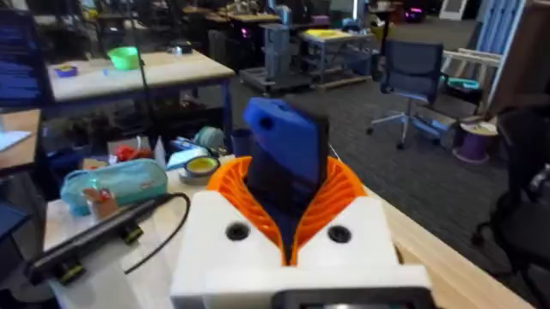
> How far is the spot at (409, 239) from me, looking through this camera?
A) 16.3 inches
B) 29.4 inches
B
